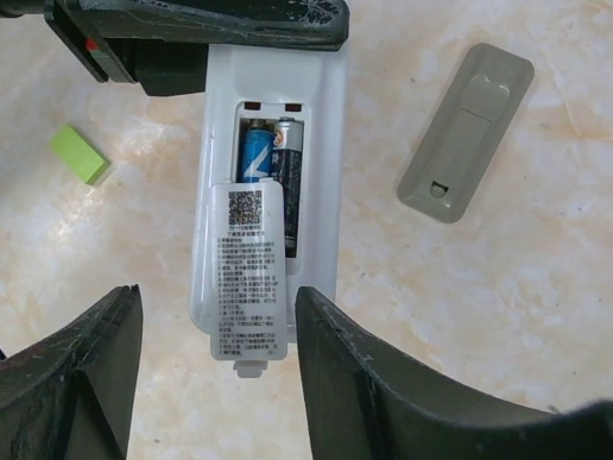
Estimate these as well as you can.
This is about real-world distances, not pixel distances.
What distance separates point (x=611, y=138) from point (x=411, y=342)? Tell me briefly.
Roughly 8.2 inches in a straight line.

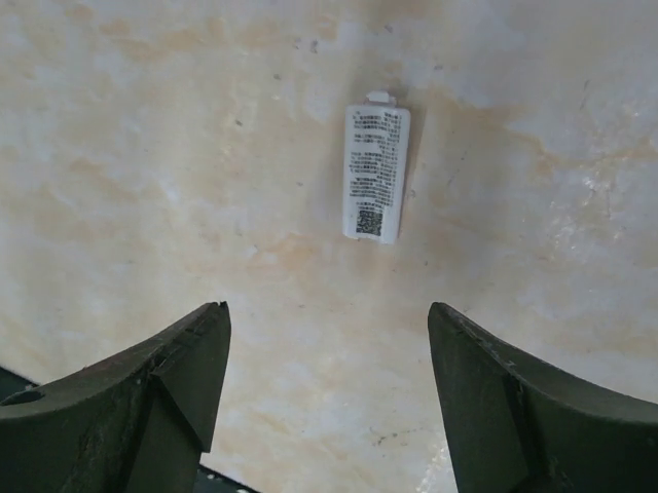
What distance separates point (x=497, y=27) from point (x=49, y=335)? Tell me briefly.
Roughly 12.0 inches in a straight line.

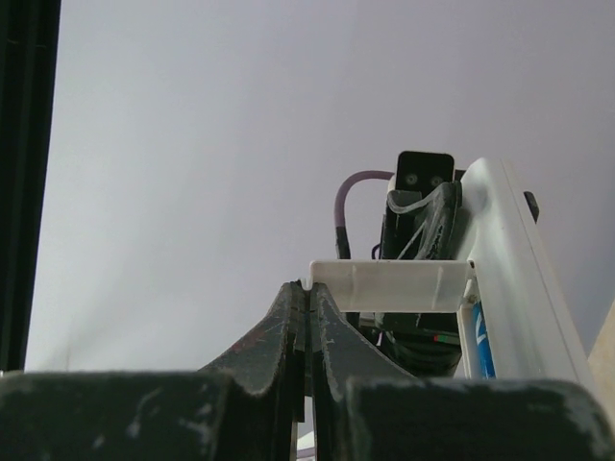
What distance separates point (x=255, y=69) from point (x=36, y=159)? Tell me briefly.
Roughly 74.6 inches in a straight line.

